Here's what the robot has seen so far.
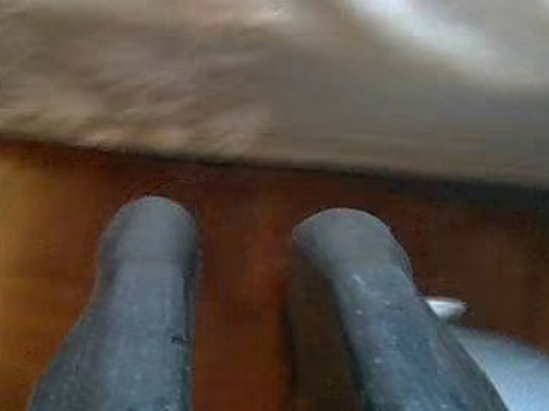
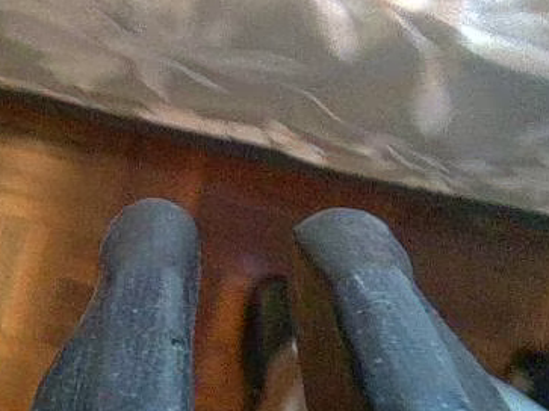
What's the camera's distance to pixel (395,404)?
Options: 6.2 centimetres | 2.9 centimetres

6.2 centimetres

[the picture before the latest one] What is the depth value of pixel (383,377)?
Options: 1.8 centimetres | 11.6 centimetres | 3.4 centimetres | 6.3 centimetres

6.3 centimetres

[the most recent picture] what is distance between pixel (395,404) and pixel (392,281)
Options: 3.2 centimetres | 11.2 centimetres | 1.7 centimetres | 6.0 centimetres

1.7 centimetres

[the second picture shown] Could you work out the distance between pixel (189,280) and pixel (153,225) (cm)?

1.3 centimetres.

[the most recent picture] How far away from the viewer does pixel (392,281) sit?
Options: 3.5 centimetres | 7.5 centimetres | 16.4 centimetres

7.5 centimetres

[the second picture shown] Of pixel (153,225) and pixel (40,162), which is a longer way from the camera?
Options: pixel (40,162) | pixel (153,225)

pixel (40,162)

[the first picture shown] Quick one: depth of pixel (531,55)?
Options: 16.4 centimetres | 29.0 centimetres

29.0 centimetres

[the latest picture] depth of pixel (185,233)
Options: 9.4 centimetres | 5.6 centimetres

9.4 centimetres

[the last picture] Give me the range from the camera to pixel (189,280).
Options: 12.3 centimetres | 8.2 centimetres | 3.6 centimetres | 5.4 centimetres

8.2 centimetres

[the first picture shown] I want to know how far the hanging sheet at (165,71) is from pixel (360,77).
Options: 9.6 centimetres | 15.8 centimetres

9.6 centimetres

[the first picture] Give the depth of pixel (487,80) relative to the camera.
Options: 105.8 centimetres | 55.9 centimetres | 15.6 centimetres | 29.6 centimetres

29.6 centimetres

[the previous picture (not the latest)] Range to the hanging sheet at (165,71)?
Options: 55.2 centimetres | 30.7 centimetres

30.7 centimetres

